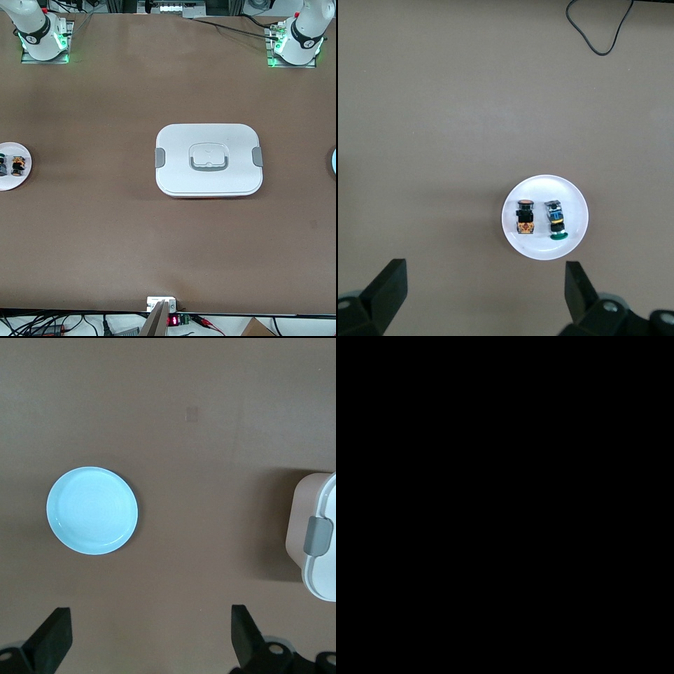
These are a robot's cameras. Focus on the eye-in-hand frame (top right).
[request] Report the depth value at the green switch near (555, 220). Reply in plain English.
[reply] I'd say 55.7 cm.
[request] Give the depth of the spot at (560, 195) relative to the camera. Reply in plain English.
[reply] 58.7 cm or so.
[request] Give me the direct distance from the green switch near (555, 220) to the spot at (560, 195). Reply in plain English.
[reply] Approximately 5.8 cm.
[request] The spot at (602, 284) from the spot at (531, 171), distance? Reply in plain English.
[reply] I'd say 30.5 cm.
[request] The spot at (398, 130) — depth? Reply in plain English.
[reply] 57.6 cm.
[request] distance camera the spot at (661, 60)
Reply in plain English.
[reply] I'd say 57.8 cm.
